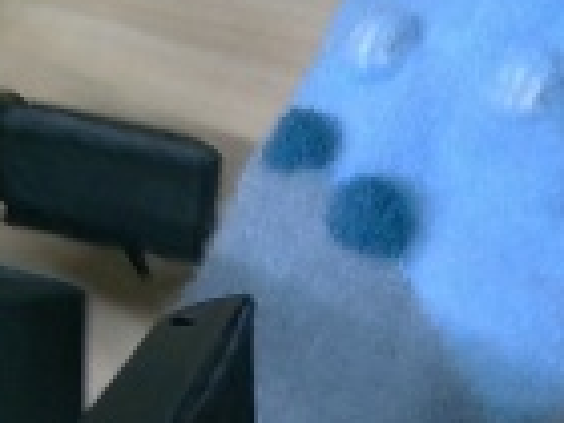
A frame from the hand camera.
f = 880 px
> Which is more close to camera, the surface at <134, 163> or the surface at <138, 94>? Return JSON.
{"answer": "surface at <134, 163>"}
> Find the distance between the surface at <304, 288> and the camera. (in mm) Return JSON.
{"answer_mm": 141}
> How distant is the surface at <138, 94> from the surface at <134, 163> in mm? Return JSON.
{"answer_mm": 64}
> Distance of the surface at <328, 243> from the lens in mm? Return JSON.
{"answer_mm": 142}
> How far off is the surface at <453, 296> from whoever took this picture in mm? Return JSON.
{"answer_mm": 127}
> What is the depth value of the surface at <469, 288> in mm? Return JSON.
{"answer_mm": 126}
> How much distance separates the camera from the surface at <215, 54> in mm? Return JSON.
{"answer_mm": 212}
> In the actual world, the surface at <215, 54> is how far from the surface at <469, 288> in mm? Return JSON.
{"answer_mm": 107}
